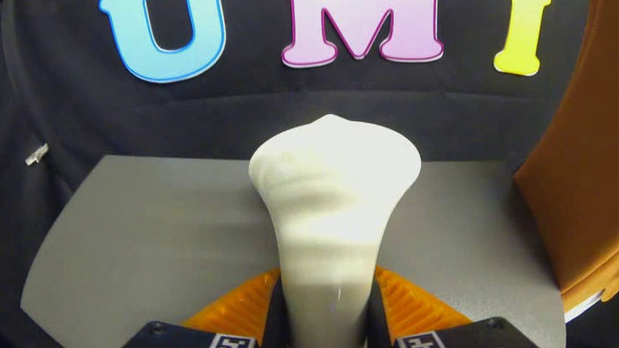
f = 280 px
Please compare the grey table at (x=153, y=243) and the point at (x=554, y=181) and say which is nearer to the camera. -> The nearer one is the point at (x=554, y=181).
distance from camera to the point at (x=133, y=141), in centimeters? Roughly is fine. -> Roughly 70 centimeters from the viewpoint.
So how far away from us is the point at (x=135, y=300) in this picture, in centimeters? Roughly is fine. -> 19 centimeters, roughly.
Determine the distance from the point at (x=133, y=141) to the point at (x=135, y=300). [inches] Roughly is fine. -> approx 26 inches
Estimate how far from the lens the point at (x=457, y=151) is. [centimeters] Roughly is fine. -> Roughly 71 centimeters from the viewpoint.
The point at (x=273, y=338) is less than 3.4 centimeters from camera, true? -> no
